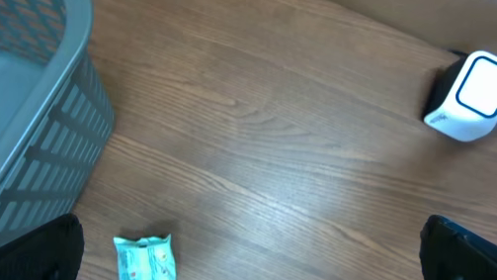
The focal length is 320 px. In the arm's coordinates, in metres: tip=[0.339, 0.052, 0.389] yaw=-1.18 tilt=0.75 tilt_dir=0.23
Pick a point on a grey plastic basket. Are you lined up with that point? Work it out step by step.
Grey plastic basket: pixel (23, 115)
Spot straight below the gripper: (207, 216)
Gap right in the image ≈ -0.135 m
Gap up in the image ≈ 0.067 m
Image right, in the arm's axes = (cos(yaw), sin(yaw)) = (cos(-1.18), sin(-1.18)) = (0.381, -0.925)
Image up, in the arm's axes = (-sin(yaw), cos(yaw)) = (0.925, 0.381)
Move = gap right × image right + gap up × image up = -0.135 × (0.381, -0.925) + 0.067 × (0.925, 0.381) = (0.011, 0.150) m
Target = tip + move = (0.339, 0.052) + (0.011, 0.150) = (0.350, 0.202) m
Length of the move = √(0.011² + 0.150²) = 0.150 m
Lined up (within 0.02 m)? 0.150 ≥ 0.02, so no
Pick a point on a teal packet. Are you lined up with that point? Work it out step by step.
Teal packet: pixel (143, 255)
Spot straight below the gripper: (207, 216)
Gap right in the image ≈ -0.082 m
Gap up in the image ≈ -0.049 m
Image right, in the arm's axes = (cos(yaw), sin(yaw)) = (cos(-1.18), sin(-1.18)) = (0.381, -0.925)
Image up, in the arm's axes = (-sin(yaw), cos(yaw)) = (0.925, 0.381)
Move = gap right × image right + gap up × image up = -0.082 × (0.381, -0.925) + (-0.049) × (0.925, 0.381) = (-0.077, 0.057) m
Target = tip + move = (0.339, 0.052) + (-0.077, 0.057) = (0.262, 0.109) m
Length of the move = √((-0.077)² + 0.057²) = 0.096 m
Lined up (within 0.02 m)? 0.096 ≥ 0.02, so no
